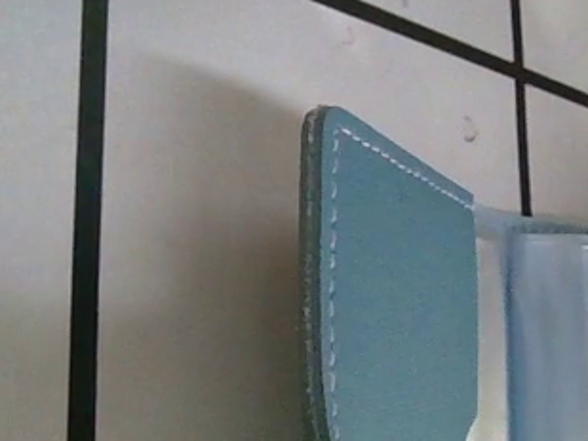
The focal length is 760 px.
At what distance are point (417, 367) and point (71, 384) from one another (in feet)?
0.16

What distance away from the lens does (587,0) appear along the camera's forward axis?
196mm

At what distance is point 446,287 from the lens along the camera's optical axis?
0.12 m

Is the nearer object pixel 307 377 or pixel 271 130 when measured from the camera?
pixel 307 377

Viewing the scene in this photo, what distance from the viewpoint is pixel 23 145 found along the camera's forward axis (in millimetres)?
101

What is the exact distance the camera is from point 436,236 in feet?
0.38

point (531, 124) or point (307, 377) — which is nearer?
point (307, 377)

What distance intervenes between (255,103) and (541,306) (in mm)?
69

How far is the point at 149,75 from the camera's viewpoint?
11.4 cm

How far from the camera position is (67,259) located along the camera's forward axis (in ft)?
0.33

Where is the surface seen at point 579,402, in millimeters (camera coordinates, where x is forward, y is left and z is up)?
(143, -56, -36)

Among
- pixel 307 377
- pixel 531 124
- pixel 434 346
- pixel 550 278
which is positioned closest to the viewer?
pixel 307 377

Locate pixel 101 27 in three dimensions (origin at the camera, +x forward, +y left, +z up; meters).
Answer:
(0.111, 0.027, 0.027)

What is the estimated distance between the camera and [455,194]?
0.12 meters

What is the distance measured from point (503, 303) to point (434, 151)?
33 millimetres

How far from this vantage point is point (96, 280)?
0.10 m

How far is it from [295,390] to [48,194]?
4.9cm

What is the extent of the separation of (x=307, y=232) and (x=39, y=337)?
37mm

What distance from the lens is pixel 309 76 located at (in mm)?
133

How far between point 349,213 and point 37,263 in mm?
41

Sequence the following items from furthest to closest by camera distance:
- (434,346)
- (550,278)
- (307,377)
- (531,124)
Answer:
(531,124) > (550,278) > (434,346) > (307,377)

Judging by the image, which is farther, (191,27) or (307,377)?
(191,27)

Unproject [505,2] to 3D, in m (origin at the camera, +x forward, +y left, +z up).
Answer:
(0.173, -0.048, 0.049)
